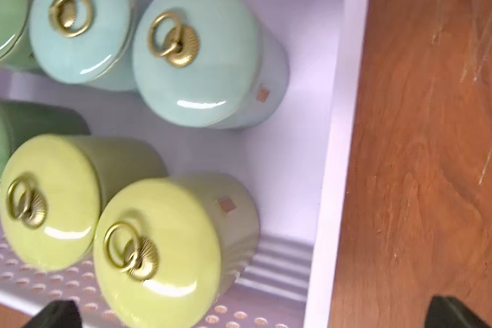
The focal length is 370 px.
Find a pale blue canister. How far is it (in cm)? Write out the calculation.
Pixel: (212, 73)
Opposite edges: (151, 108), (257, 19)
Apparent size = √((257 − 151)² + (108 − 19)²) = 138 px
Actual size ≈ 7.5 cm
Distance from the camera = focal length × actual size / apparent size = 370 × 7.5 / 138 = 20.1 cm
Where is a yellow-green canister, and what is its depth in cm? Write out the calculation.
Pixel: (64, 175)
Opposite edges: (26, 143), (99, 216)
Apparent size = √((99 − 26)² + (216 − 143)²) = 103 px
Actual size ≈ 6.4 cm
Distance from the camera = focal length × actual size / apparent size = 370 × 6.4 / 103 = 23.0 cm
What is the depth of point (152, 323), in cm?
19.3
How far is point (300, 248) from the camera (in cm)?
25.8
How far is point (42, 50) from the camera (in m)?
0.23
